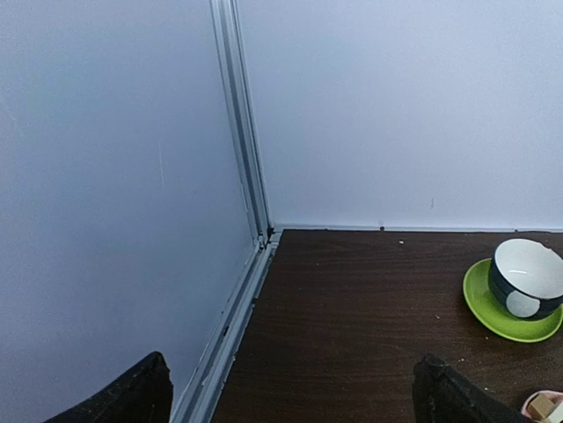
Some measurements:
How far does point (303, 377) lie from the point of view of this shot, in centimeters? 27.6 centimeters
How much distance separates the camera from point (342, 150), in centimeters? 46.6 centimeters
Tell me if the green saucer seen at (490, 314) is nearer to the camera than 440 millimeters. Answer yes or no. Yes
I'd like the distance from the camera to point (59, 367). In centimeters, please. 14.5 centimeters
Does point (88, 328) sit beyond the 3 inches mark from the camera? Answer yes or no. Yes
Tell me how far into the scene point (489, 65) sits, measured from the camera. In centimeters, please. 33.7 centimeters
